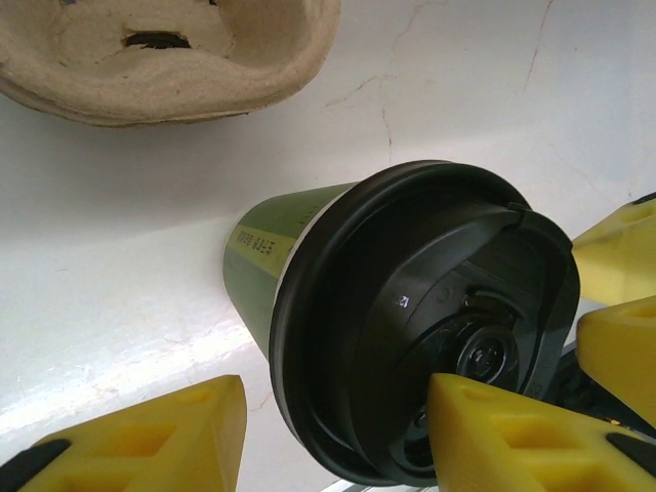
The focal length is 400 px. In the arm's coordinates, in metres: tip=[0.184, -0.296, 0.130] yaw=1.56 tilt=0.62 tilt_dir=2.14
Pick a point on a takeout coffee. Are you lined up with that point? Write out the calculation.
Takeout coffee: at (410, 319)
Going straight down, the gripper lands at: (335, 395)
Offset right in the picture ≈ 0.013 m
Offset up in the picture ≈ 0.019 m
Picture right, in the arm's axes = (cos(yaw), sin(yaw)) = (cos(1.56), sin(1.56)) = (0.011, 1.000)
Picture up, in the arm's axes = (-sin(yaw), cos(yaw)) = (-1.000, 0.011)
Move = offset right × picture right + offset up × picture up = 0.013 × (0.011, 1.000) + 0.019 × (-1.000, 0.011) = (-0.019, 0.013) m
Target = tip + move = (0.184, -0.296) + (-0.019, 0.013) = (0.165, -0.283) m
Distance to move = √((-0.019)² + 0.013²) = 0.023 m
Lined up (within 0.02 m)? 0.023 ≥ 0.02, so no
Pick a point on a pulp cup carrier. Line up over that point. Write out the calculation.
Pulp cup carrier: at (165, 52)
Going straight down, the gripper lands at: (335, 395)
Offset right in the picture ≈ -0.025 m
Offset up in the picture ≈ 0.087 m
Picture right, in the arm's axes = (cos(yaw), sin(yaw)) = (cos(1.56), sin(1.56)) = (0.011, 1.000)
Picture up, in the arm's axes = (-sin(yaw), cos(yaw)) = (-1.000, 0.011)
Move = offset right × picture right + offset up × picture up = -0.025 × (0.011, 1.000) + 0.087 × (-1.000, 0.011) = (-0.087, -0.024) m
Target = tip + move = (0.184, -0.296) + (-0.087, -0.024) = (0.097, -0.320) m
Distance to move = √((-0.087)² + (-0.024)²) = 0.090 m
Lined up before the move (within 0.02 m)? 0.090 ≥ 0.02, so no
